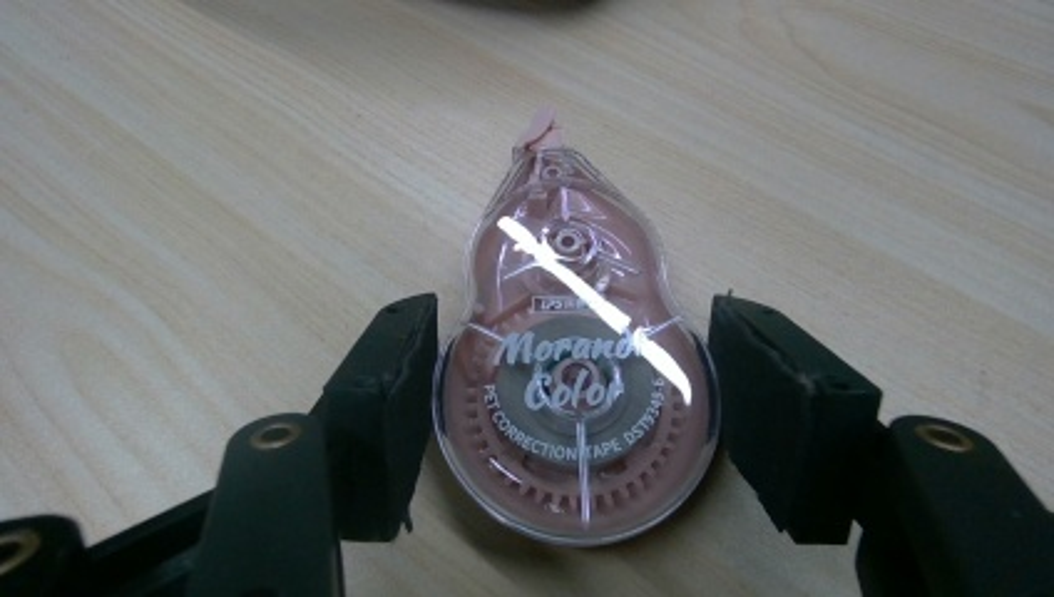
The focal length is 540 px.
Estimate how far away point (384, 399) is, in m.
0.07
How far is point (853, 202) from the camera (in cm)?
13.1
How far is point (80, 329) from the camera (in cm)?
11.7
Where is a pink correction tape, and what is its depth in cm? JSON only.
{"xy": [575, 394], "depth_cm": 7.9}
